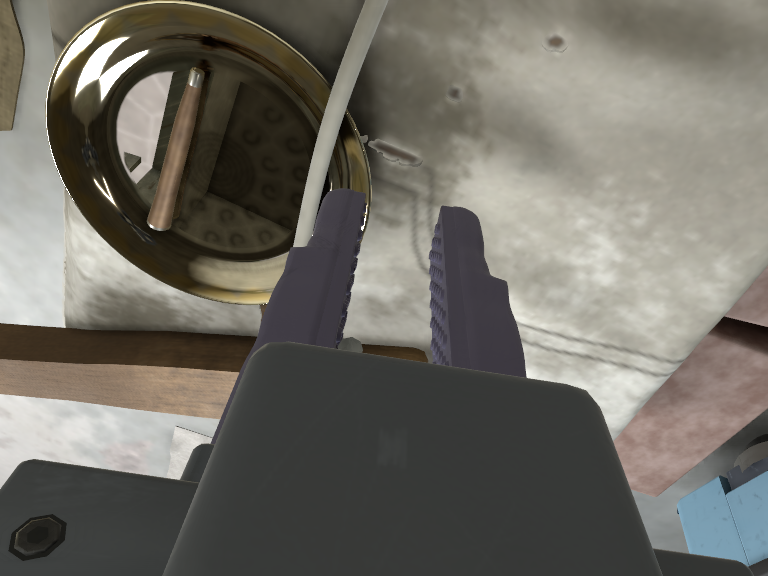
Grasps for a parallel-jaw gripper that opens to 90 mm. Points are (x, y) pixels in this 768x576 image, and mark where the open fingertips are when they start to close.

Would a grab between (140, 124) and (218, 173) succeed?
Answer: Yes

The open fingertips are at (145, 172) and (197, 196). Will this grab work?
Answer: Yes

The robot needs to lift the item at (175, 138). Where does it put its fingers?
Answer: [[149, 137], [210, 164]]

